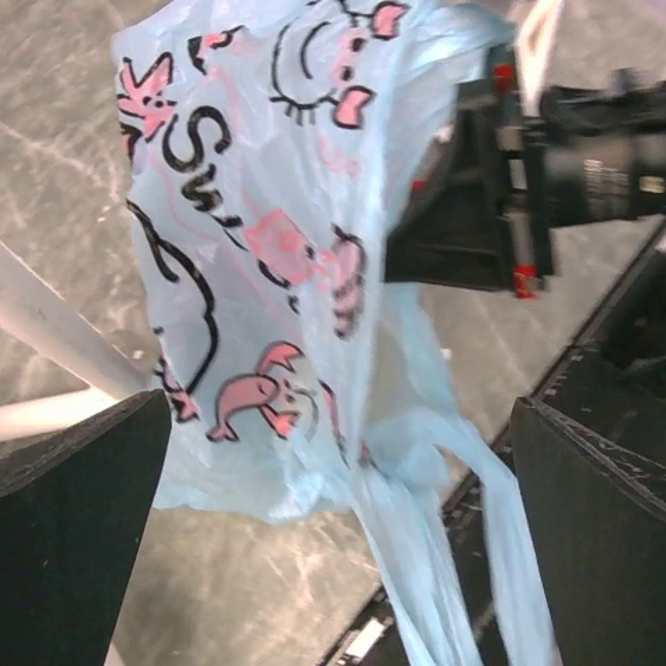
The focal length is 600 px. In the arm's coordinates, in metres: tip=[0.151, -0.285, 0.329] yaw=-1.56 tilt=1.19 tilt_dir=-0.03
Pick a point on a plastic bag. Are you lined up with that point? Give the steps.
Plastic bag: at (285, 96)
Going straight down, the gripper lands at: (310, 485)
Gap right in the image ≈ -0.022 m
Gap up in the image ≈ 0.148 m
Image right, in the arm's axes = (cos(yaw), sin(yaw)) = (cos(-1.56), sin(-1.56)) = (0.011, -1.000)
Image up, in the arm's axes = (-sin(yaw), cos(yaw)) = (1.000, 0.011)
Move = gap right · image right + gap up · image up = -0.022 · (0.011, -1.000) + 0.148 · (1.000, 0.011) = (0.148, 0.024) m
New position = tip + move = (0.151, -0.285) + (0.148, 0.024) = (0.299, -0.261) m
Distance to move = √(0.148² + 0.024²) = 0.150 m
Lined up (within 0.02 m)? 0.150 ≥ 0.02, so no
